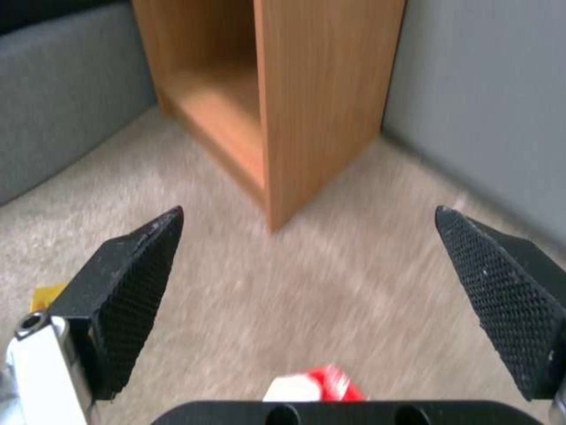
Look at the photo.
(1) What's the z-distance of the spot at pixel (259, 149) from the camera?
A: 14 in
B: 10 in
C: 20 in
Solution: C: 20 in
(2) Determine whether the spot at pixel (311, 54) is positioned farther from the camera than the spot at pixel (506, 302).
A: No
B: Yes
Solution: B: Yes
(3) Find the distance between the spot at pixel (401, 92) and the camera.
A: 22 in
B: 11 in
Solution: A: 22 in
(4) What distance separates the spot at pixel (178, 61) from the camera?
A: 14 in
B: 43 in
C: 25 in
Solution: C: 25 in
